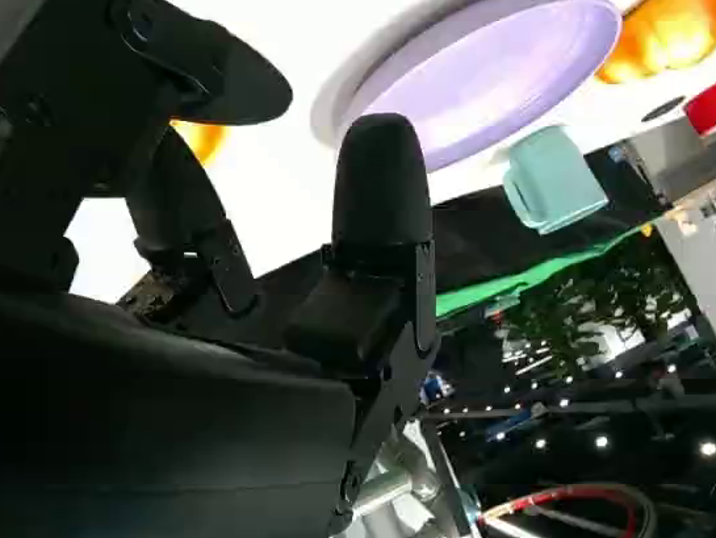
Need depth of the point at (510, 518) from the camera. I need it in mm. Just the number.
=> 4844
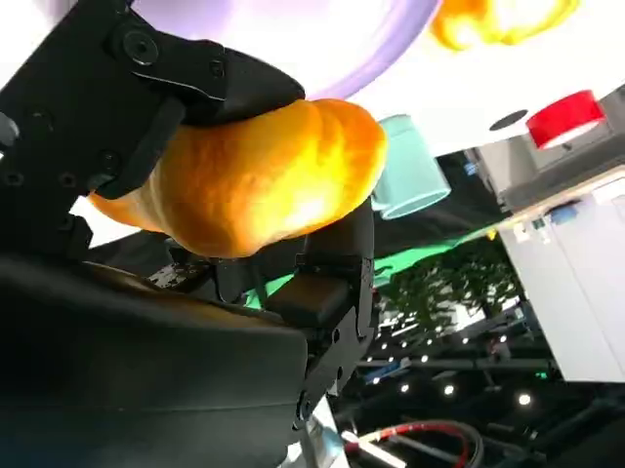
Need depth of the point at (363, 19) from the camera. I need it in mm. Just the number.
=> 235
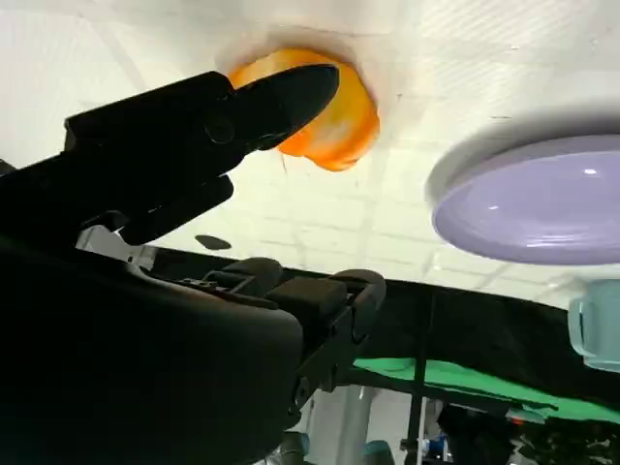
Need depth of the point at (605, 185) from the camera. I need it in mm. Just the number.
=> 271
